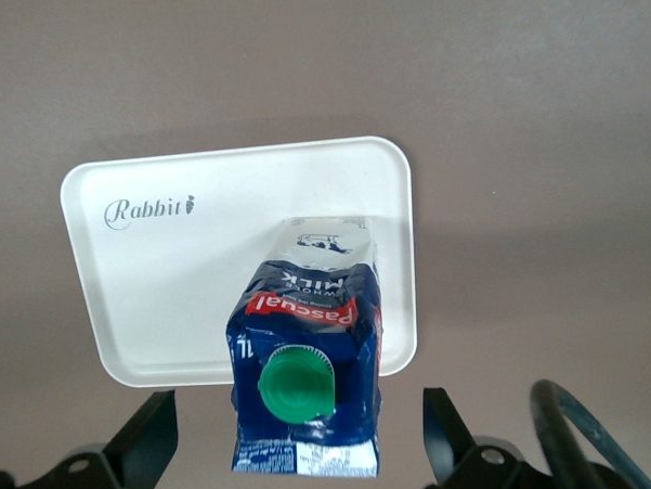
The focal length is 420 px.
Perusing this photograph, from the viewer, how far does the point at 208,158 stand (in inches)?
13.98

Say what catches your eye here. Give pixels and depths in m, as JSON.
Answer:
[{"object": "round green cap", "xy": [295, 385], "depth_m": 0.172}, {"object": "tray", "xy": [152, 296], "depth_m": 0.389}, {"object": "carton", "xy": [309, 361], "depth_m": 0.173}]

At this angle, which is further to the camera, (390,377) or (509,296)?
(390,377)

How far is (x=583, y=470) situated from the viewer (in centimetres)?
9.4

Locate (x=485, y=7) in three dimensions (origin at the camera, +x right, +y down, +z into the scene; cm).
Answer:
(12.3, -18.2, 31.8)

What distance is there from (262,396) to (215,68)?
0.893ft

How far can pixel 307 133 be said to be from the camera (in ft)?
1.150

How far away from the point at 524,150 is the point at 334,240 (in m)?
0.180

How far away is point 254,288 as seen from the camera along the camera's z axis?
21.7 centimetres

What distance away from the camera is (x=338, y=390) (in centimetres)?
18.3

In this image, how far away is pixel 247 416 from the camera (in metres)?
0.193

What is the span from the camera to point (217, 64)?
0.339m

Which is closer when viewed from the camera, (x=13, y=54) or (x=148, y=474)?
(x=148, y=474)

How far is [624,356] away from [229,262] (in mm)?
376

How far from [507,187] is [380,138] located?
0.381 ft

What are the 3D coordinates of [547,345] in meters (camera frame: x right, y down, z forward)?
(0.207, 0.094, 0.388)

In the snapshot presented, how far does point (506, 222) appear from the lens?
1.182 ft

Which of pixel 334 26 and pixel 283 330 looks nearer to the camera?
pixel 283 330
